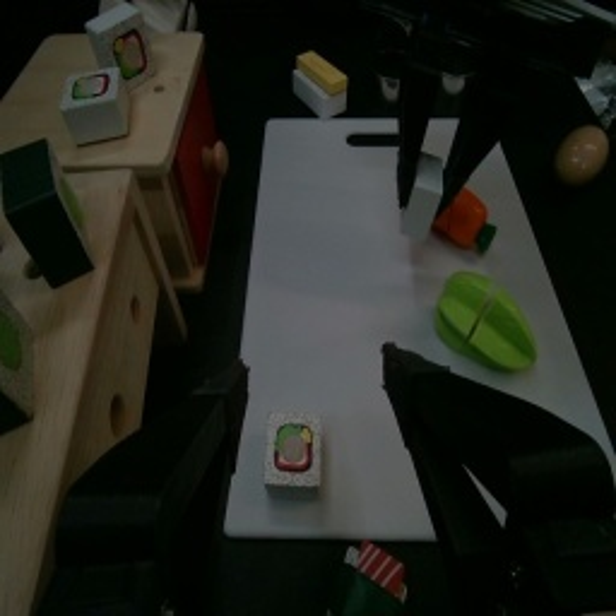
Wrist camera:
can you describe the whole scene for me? it's a dim view of a dark table with a white board in the middle and toy food on and around it, including a green piece with a line across it and an orange one. wooden furniture-like pieces stand on the left with more toy blocks on top. dark gripper fingers show at the bottom, and another dark gripper reaches in from the top holding a small pale block.
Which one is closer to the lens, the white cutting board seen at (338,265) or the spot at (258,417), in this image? spot at (258,417)
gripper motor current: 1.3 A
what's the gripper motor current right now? the gripper motor current is 1.3 A.
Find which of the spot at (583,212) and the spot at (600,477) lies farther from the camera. spot at (583,212)
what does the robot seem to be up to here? it looks like it's picking up and sorting toy food pieces around a board.
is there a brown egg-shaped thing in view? yes, over on the right
